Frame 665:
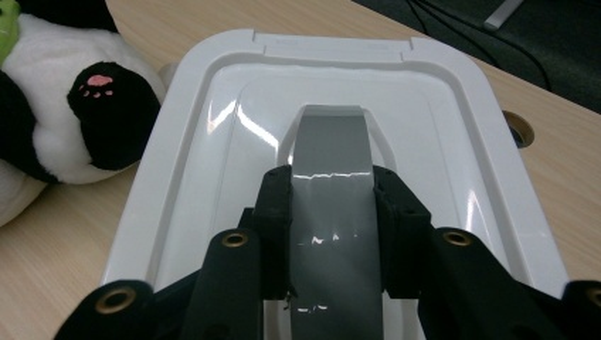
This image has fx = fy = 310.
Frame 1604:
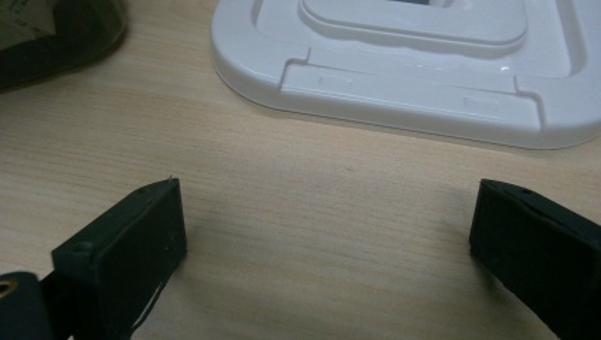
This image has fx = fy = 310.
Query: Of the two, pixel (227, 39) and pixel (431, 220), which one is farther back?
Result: pixel (227, 39)
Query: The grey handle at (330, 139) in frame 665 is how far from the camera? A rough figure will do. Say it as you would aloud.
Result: eleven centimetres
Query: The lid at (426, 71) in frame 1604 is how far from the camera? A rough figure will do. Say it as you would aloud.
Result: twelve centimetres
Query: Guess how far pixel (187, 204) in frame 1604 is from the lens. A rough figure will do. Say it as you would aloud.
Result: ten centimetres
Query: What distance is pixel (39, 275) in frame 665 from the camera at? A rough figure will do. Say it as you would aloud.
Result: twenty-three centimetres
